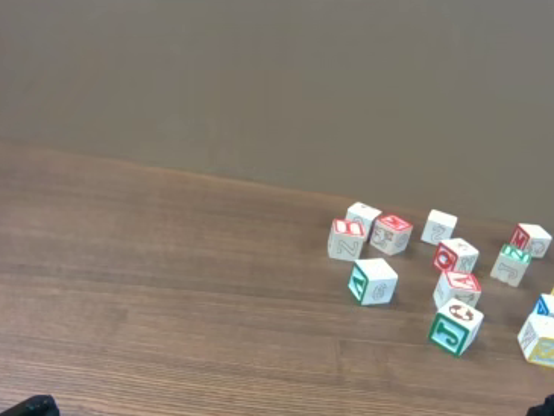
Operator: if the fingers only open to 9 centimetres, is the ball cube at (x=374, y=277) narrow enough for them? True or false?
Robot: true
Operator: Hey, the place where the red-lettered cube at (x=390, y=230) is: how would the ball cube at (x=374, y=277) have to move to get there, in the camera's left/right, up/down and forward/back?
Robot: 3.0 centimetres to the right, then 4.3 centimetres up, then 8.9 centimetres forward
